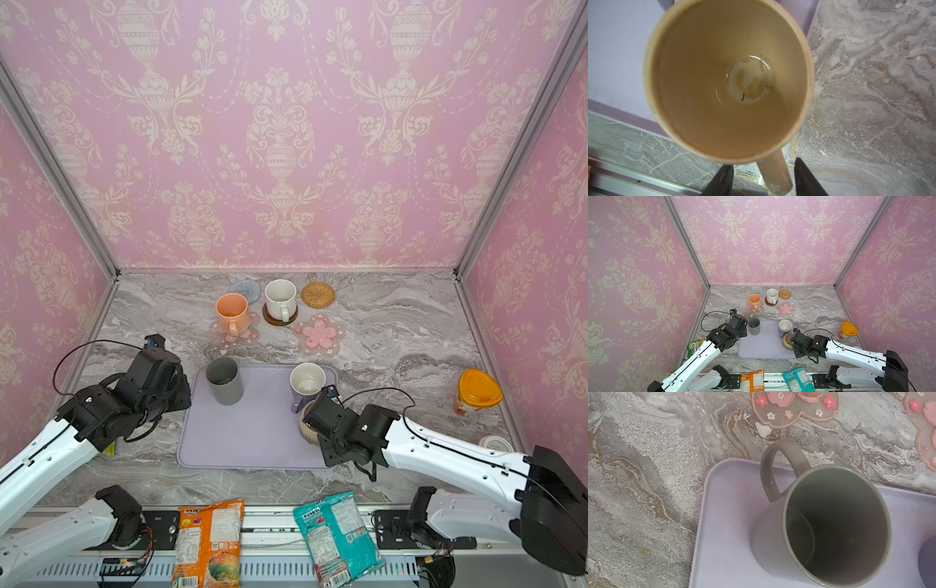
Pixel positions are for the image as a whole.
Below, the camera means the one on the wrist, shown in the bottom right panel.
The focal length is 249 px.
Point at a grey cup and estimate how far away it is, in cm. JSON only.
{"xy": [824, 524], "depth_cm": 25.5}
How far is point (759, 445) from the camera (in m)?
0.301
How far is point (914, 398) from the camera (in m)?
0.350
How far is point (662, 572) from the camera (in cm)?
25.4
